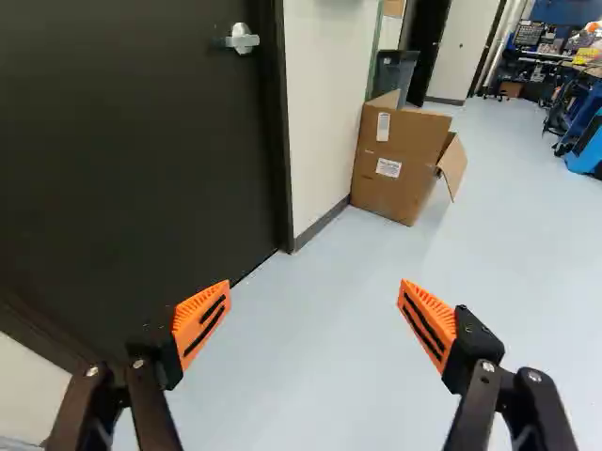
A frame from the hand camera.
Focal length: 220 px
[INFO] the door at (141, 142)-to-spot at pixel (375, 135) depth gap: 79.4 cm
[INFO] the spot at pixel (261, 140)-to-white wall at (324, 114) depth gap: 16.8 cm
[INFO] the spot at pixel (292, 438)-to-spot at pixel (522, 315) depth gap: 35.3 cm
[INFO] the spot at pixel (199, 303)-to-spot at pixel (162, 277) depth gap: 60.6 cm
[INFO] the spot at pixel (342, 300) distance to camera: 102.2 cm
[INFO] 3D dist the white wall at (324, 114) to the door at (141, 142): 78.0 cm
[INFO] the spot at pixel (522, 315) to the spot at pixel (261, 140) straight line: 138.3 cm
